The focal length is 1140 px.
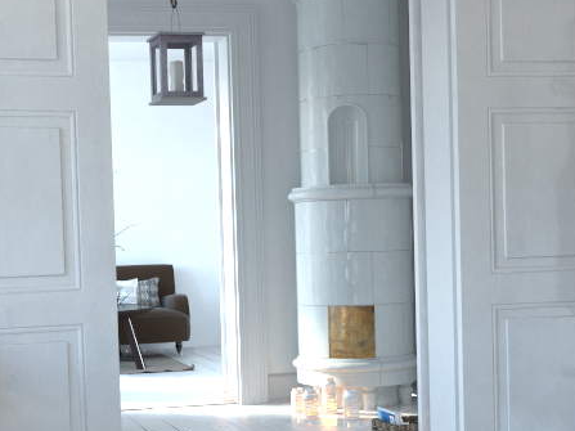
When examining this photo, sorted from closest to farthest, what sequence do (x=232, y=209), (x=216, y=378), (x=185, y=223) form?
(x=232, y=209) < (x=216, y=378) < (x=185, y=223)

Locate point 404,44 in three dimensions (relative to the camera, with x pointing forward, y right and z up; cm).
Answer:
(761, 75, 110)

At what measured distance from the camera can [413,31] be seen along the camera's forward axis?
4.61m

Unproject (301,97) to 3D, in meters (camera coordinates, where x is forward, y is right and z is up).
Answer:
(7.10, 0.08, 0.72)

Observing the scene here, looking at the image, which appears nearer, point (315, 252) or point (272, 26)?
point (315, 252)

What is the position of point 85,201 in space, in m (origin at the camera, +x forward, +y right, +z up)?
(3.82, -0.68, 0.05)

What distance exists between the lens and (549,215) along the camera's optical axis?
4364 millimetres

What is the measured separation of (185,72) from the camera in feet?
17.8

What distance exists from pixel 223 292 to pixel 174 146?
3978 mm

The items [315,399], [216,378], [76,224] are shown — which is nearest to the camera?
[76,224]

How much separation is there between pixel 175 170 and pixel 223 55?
3.96 m

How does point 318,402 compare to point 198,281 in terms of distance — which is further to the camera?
point 198,281

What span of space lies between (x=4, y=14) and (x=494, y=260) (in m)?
1.96

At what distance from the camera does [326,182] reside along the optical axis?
6.92 metres

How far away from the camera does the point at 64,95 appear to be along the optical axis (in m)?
3.80

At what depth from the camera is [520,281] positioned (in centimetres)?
432

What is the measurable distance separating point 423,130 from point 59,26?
60.5 inches

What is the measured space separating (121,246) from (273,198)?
4.00m

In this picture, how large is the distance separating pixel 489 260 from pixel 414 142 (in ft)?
1.98

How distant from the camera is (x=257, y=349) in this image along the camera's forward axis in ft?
23.6

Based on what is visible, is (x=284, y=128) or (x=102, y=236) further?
(x=284, y=128)

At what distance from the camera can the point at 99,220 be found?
3.84 meters

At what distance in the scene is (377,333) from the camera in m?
6.81
